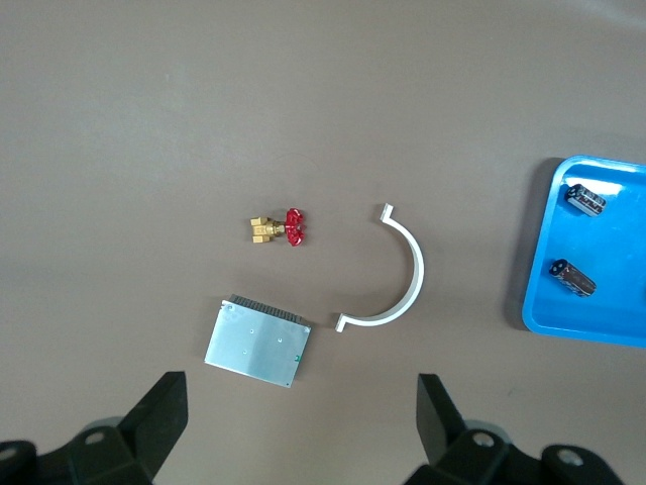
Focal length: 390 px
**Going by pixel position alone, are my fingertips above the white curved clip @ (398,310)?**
no

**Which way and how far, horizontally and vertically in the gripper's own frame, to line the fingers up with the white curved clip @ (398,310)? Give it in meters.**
right 0.114 meters and down 0.066 meters

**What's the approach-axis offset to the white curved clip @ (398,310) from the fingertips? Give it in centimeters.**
about 40.1 centimeters

